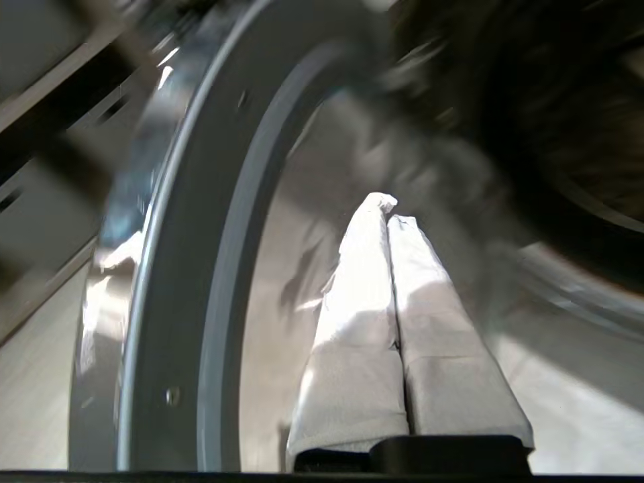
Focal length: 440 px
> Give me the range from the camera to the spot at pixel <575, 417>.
About 77.8 centimeters.
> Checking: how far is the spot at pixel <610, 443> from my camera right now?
About 74.0 centimeters.
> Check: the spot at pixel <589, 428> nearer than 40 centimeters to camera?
No.
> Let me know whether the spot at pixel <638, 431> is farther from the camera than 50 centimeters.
Yes.
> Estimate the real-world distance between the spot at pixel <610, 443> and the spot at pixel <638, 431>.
About 5.5 centimeters.
